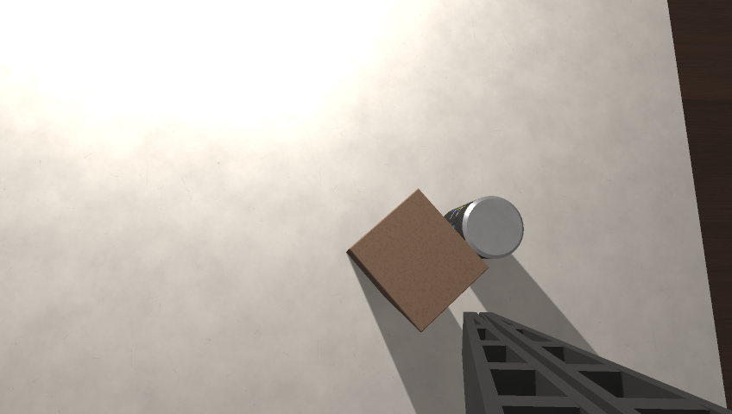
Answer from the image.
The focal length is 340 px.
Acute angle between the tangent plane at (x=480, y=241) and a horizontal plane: 0°
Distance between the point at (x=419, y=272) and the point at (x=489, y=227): 17.4 centimeters
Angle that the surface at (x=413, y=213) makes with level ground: 0°
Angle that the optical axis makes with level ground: 81°
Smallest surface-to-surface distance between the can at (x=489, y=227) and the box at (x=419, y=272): 3.9 centimeters
